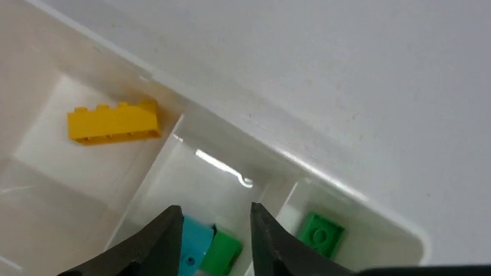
[request] Could you tell me how far to the left or right the small green brick at (x=320, y=233) is from the fingers? Tell me briefly.
[reply] Maybe 8.1 cm right.
[request] left or right of the gripper, the orange-yellow brick at (x=105, y=124)? Tell me briefly.
[reply] Left, judging by the image.
[request] how far forward must the claw go to be level with the small green brick at (x=320, y=233)
Answer in a sentence.
[reply] That'd be 5.2 cm.
[request] What distance along the pointing axis separates the jaws from the orange-yellow brick at (x=105, y=124)? Tell me briefly.
[reply] Something like 9.7 cm.
